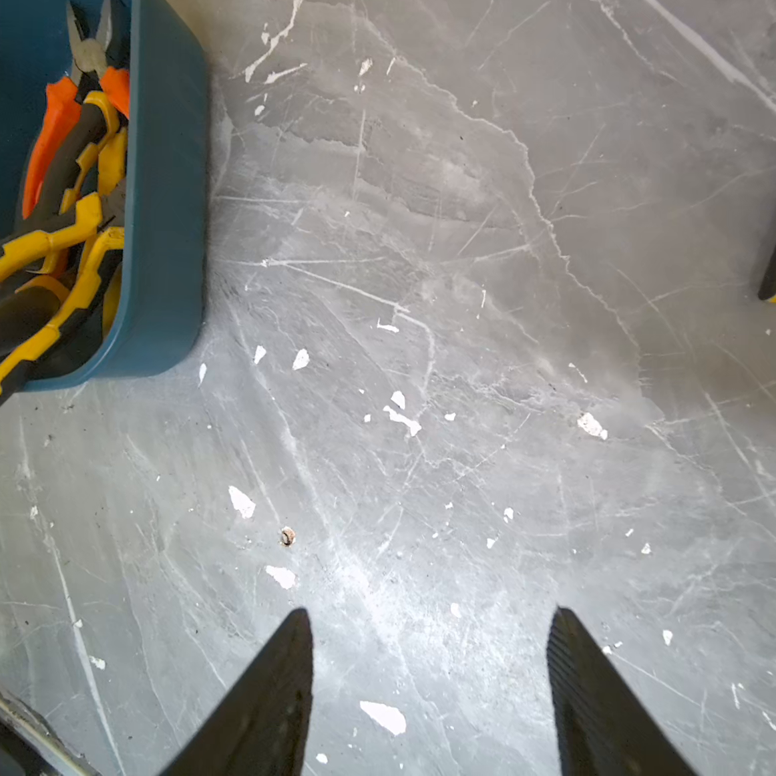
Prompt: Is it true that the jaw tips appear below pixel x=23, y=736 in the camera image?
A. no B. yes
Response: A

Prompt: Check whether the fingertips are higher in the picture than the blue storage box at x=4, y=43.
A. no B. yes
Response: A

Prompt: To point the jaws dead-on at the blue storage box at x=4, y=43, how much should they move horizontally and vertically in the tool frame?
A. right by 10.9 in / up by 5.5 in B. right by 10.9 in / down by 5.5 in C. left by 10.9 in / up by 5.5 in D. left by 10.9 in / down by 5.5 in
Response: C

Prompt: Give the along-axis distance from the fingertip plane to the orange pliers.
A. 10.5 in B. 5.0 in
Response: A

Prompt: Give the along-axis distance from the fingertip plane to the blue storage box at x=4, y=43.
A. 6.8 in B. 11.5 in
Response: B

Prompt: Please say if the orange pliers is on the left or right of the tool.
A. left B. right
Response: A

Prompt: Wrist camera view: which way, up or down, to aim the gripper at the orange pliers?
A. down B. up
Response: B

